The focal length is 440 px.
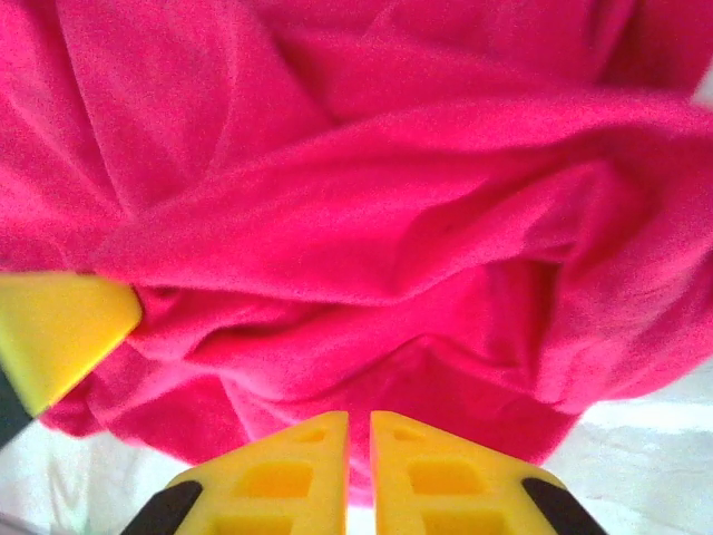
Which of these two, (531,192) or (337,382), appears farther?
(337,382)

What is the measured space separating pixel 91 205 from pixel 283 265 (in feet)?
0.744

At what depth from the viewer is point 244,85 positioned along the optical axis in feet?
0.540

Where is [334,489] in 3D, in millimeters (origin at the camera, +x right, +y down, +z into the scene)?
(-2, 32, 63)

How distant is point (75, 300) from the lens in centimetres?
11.6

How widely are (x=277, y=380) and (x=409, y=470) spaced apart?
88 mm

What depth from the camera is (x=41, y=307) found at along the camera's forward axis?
0.358 feet

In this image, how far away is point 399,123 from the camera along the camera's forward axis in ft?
0.425

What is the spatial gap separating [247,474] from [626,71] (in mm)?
158

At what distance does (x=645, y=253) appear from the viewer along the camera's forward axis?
119 mm

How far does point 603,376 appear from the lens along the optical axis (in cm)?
14.0

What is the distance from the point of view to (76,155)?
274 millimetres

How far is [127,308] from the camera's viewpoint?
0.127m

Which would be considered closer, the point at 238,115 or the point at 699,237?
the point at 699,237

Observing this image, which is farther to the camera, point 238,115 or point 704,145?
point 238,115

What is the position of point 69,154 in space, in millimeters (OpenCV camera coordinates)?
(-180, -73, 277)

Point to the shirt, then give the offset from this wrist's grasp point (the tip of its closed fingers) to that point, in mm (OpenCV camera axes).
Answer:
(390, 201), offset (10, -55, 38)

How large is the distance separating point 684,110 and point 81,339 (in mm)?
173
